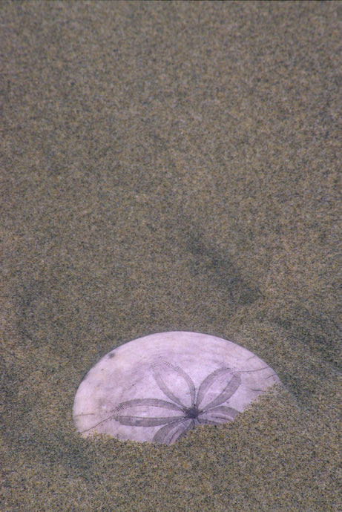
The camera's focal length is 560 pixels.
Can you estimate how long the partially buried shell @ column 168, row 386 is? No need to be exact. 72 millimeters
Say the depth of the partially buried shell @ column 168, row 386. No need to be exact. 202 millimeters
